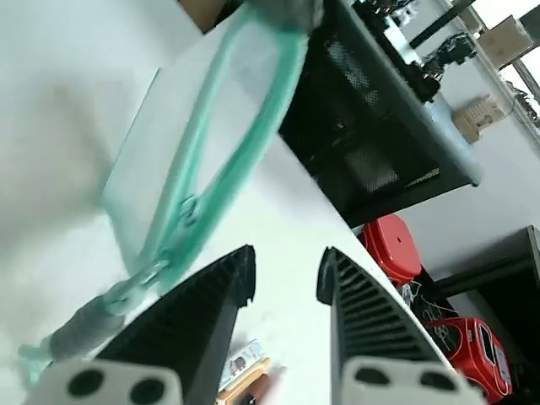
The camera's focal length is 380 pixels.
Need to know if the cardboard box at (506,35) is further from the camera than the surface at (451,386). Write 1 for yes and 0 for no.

1

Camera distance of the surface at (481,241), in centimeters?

181.8 centimeters or so.

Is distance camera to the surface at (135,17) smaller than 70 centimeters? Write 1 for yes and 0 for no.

1

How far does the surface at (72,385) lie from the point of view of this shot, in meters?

It's about 0.071 meters away.

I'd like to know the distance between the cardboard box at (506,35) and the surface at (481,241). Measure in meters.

Roughly 0.917 meters in a straight line.

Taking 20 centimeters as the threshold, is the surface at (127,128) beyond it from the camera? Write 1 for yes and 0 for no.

1

